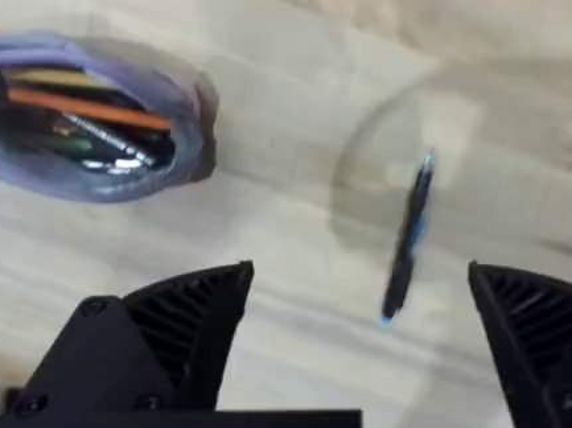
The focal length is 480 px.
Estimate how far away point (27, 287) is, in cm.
43.5
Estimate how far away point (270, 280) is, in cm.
40.7
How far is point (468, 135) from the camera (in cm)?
35.9
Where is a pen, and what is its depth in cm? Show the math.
Location: (406, 238)
Edges: (389, 321), (431, 149)
Size in pixels = √((431 − 389)² + (321 − 149)²) = 177 px
True size ≈ 14.2 cm
Depth = focal length × true size ÷ size in pixels = 480 × 14.2 ÷ 177 = 38.5 cm
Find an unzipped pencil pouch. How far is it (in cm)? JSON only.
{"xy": [60, 119], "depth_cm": 35.0}
